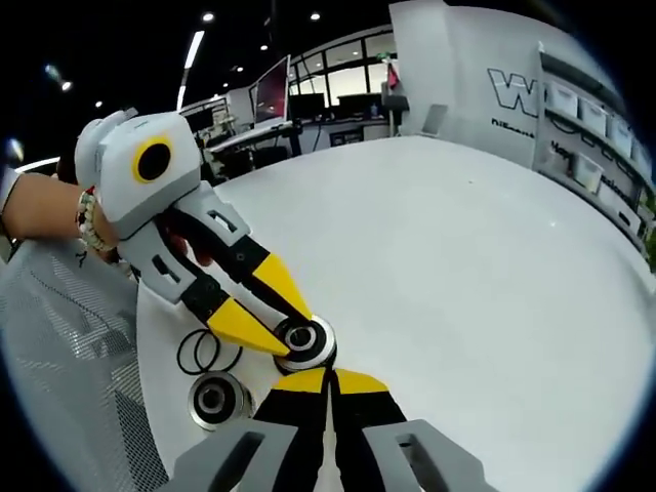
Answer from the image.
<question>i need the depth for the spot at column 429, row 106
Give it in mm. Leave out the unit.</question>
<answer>1687</answer>
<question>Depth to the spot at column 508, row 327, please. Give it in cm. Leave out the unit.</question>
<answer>12.8</answer>
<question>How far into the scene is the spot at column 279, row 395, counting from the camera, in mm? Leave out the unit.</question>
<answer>72</answer>
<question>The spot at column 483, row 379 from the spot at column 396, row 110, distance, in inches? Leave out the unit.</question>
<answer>104.2</answer>
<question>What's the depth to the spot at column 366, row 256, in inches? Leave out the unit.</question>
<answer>8.4</answer>
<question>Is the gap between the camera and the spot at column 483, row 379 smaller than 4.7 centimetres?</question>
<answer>No.</answer>
